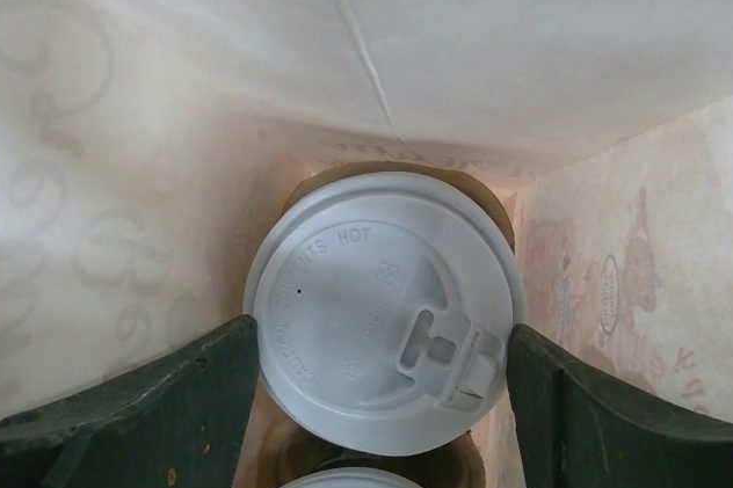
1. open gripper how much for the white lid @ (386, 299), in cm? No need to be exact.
The span of the white lid @ (386, 299) from edge to edge is 8 cm.
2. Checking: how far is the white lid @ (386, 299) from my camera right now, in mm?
The distance from the camera to the white lid @ (386, 299) is 146 mm.
